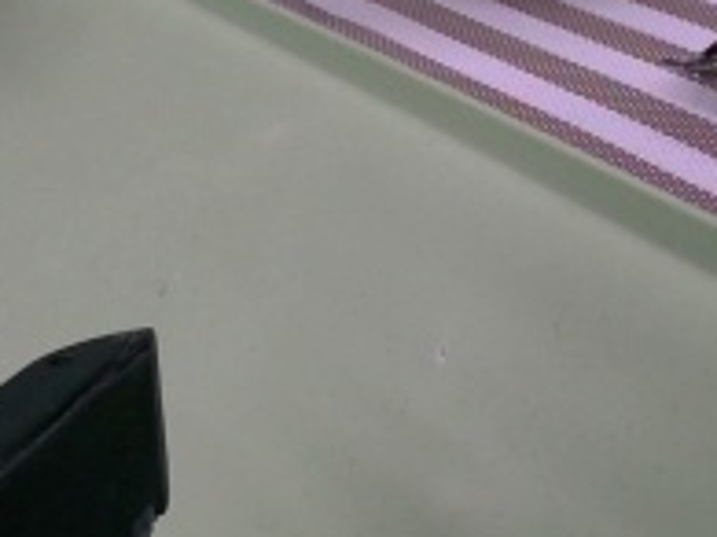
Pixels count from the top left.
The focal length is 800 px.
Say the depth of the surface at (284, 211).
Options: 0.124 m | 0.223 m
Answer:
0.223 m
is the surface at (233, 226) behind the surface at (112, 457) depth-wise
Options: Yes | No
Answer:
Yes
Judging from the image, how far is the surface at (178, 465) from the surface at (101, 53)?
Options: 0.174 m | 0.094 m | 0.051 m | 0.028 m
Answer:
0.174 m
